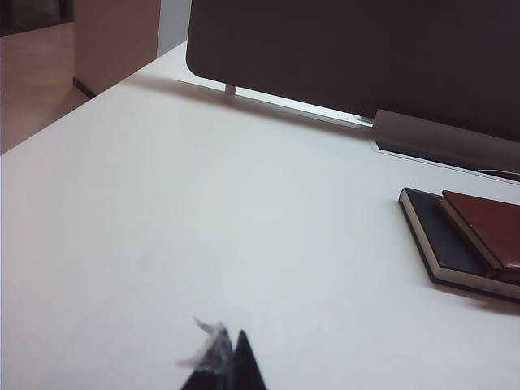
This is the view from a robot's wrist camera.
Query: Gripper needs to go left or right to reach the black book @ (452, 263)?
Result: Right.
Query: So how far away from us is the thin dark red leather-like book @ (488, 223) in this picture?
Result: Approximately 43.7 centimeters.
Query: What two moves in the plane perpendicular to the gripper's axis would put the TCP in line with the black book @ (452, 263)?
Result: 20.0 centimeters to the right, 17.0 centimeters down.
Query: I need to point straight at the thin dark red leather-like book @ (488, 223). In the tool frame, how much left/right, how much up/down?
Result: 26.7 centimeters to the right, 16.0 centimeters down.
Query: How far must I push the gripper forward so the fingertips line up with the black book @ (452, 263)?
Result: Approximately 24.2 centimeters.
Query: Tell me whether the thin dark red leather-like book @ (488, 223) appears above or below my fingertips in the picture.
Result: Above.
